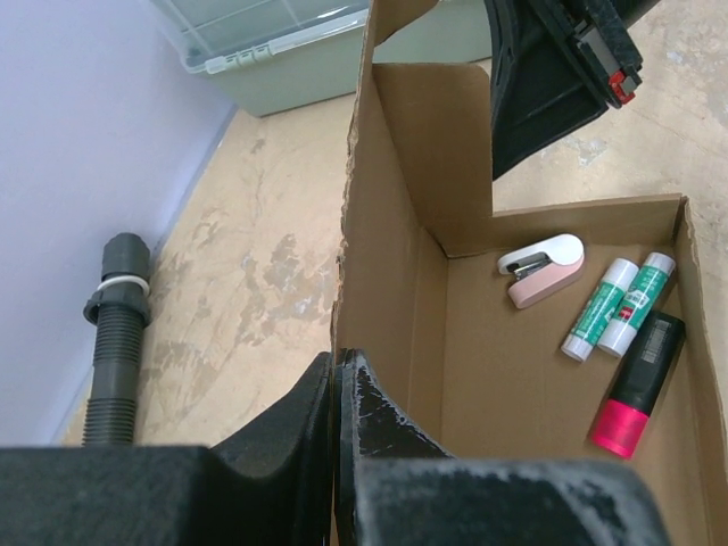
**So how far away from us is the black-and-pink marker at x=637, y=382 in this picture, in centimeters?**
32.5

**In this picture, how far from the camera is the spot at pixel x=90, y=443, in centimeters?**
48.4

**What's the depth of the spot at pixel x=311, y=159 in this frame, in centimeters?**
56.8

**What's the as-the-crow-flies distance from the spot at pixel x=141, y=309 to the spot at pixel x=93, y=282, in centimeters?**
9.4

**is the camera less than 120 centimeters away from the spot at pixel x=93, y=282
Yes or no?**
Yes

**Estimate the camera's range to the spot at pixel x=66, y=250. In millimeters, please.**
564

